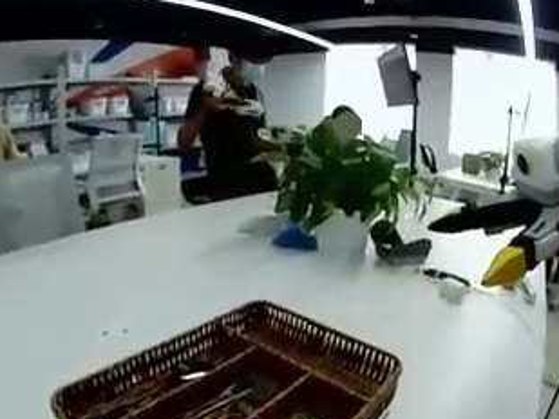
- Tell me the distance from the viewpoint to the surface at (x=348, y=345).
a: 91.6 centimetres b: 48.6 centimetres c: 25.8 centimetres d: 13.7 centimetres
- b
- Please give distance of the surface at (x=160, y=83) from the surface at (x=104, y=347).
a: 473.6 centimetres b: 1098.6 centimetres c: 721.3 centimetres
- a
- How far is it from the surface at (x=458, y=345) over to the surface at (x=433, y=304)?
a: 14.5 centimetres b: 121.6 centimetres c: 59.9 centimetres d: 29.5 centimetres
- a
